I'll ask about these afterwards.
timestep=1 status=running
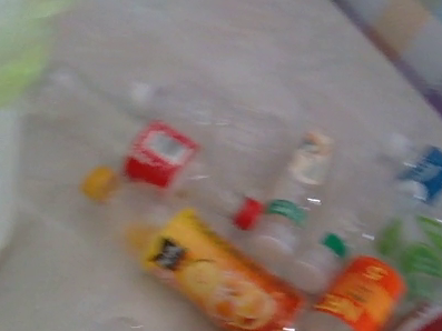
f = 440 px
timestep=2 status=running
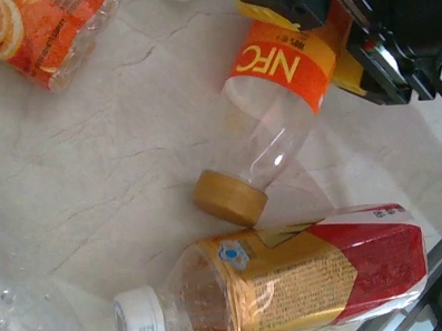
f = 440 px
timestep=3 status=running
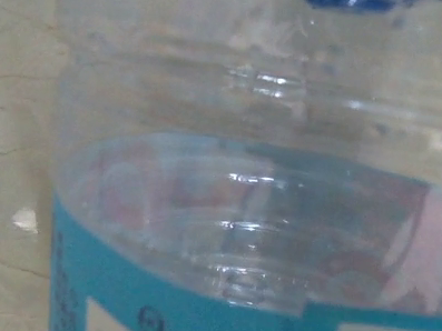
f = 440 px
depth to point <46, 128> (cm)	9.7
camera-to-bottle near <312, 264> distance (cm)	10.6
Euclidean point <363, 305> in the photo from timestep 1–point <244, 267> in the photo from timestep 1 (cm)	10.7
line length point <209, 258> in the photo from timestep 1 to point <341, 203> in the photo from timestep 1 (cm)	22.2
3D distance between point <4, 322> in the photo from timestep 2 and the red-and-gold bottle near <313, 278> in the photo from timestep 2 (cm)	14.1
